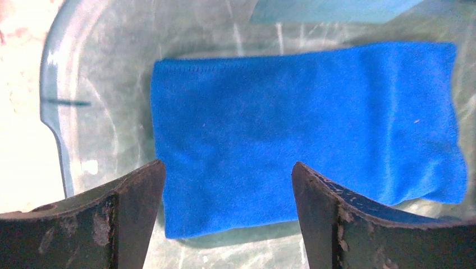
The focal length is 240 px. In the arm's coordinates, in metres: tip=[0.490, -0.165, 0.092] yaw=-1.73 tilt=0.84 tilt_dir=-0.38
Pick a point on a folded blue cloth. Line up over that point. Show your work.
Folded blue cloth: at (309, 129)
Where the gripper would land: (213, 150)
Offset right in the image ≈ 0.088 m
Offset up in the image ≈ 0.019 m
Image right, in the arm's axes = (cos(yaw), sin(yaw)) = (cos(-1.73), sin(-1.73)) = (-0.159, -0.987)
Image up, in the arm's axes = (-sin(yaw), cos(yaw)) = (0.987, -0.159)
Move = offset right * image right + offset up * image up = 0.088 * (-0.159, -0.987) + 0.019 * (0.987, -0.159) = (0.005, -0.090) m
New position = tip + move = (0.490, -0.165) + (0.005, -0.090) = (0.495, -0.255) m
Distance to move = sqrt(0.005^2 + (-0.090)^2) = 0.090 m
Already lined up (within 0.02 m)? 0.090 >= 0.02, so no
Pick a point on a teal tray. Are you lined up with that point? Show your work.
Teal tray: at (53, 83)
Where the gripper would land: (213, 150)
Offset right in the image ≈ -0.124 m
Offset up in the image ≈ 0.054 m
Image right, in the arm's axes = (cos(yaw), sin(yaw)) = (cos(-1.73), sin(-1.73)) = (-0.159, -0.987)
Image up, in the arm's axes = (-sin(yaw), cos(yaw)) = (0.987, -0.159)
Move = offset right * image right + offset up * image up = -0.124 * (-0.159, -0.987) + 0.054 * (0.987, -0.159) = (0.073, 0.114) m
New position = tip + move = (0.490, -0.165) + (0.073, 0.114) = (0.563, -0.051) m
Distance to move = sqrt(0.073^2 + 0.114^2) = 0.135 m
Lined up (within 0.02 m)? 0.135 >= 0.02, so no
